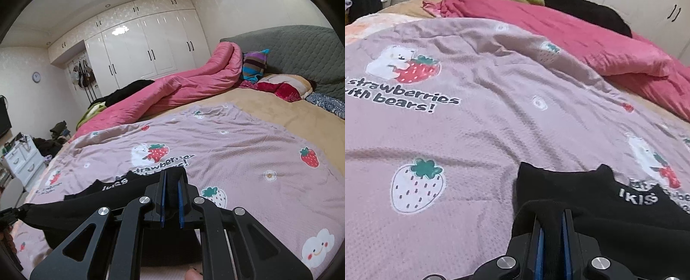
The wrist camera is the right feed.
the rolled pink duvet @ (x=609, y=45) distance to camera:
0.728 meters
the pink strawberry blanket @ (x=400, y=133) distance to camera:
0.284 meters
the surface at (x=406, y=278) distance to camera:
0.164 meters
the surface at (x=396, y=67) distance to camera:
0.391 meters
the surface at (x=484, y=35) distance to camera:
0.522 meters
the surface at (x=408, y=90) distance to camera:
0.357 meters
